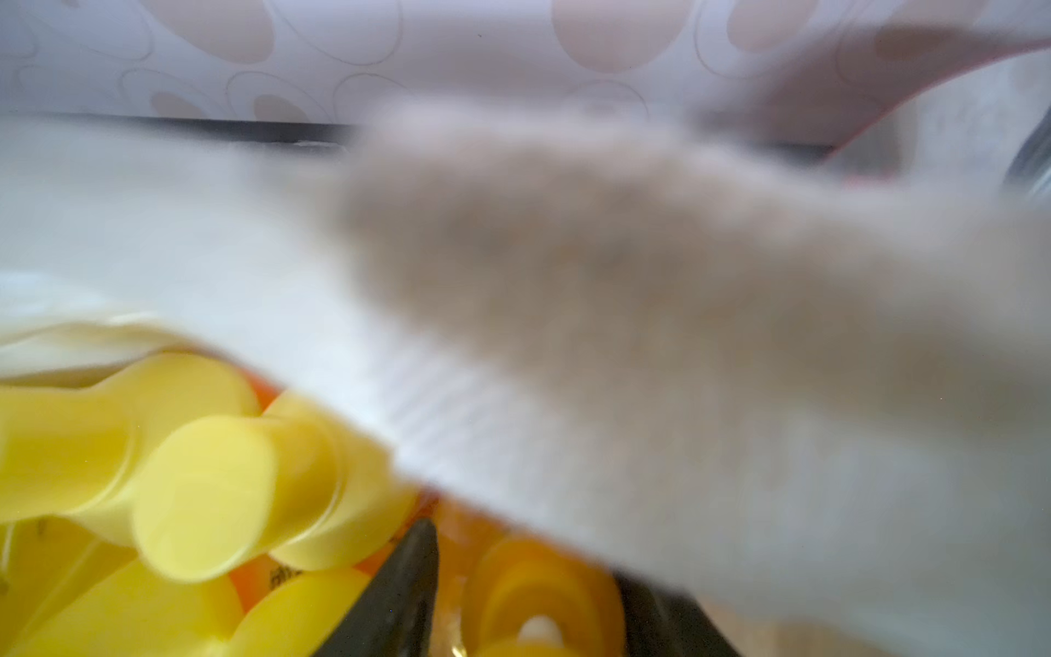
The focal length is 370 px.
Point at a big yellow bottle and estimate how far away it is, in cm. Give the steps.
Position in the image: (129, 418)
Edges: (129, 366), (129, 545)
Size in pixels = 545 − 366 = 179 px
Real size ≈ 4.8 cm
Distance = focal length × real size ÷ size in pixels = 370 × 4.8 ÷ 179 = 9.9 cm
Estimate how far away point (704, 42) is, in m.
0.296
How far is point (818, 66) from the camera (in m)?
0.306
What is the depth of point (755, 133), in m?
0.373
